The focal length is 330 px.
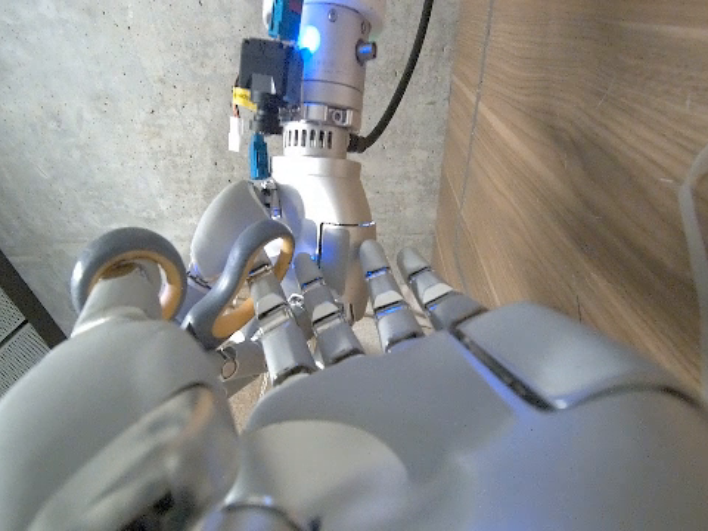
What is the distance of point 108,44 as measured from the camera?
0.709 metres

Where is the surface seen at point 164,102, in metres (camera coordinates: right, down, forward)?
(-0.482, -0.380, 0.779)

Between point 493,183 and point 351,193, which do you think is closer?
point 351,193

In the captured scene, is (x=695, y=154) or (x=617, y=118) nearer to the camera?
(x=695, y=154)

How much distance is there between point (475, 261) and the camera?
1.868 ft

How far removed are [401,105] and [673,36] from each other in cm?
62.6

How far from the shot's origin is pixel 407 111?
0.796 metres

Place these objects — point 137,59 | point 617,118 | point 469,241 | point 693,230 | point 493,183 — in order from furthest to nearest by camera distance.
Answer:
point 137,59
point 469,241
point 493,183
point 617,118
point 693,230

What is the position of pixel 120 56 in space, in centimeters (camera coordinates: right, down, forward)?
(-56.2, -46.1, 72.3)

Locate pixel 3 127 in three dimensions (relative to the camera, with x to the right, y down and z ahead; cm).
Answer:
(-100.1, -36.5, 80.8)

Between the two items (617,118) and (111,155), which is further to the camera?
(111,155)

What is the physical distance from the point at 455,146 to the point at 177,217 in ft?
2.598

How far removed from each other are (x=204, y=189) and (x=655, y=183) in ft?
3.055

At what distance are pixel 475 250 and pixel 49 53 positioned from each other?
3.468 ft

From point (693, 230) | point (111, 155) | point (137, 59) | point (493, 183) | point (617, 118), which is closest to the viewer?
point (693, 230)

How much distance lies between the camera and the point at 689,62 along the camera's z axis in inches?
7.78

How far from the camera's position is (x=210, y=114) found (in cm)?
79.4

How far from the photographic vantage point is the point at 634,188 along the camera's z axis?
0.233 m

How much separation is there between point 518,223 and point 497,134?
0.134 metres

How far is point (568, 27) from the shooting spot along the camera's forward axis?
307 mm

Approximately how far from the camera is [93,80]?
29.46 inches

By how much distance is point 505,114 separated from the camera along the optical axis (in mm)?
449

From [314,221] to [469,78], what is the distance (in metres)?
0.510
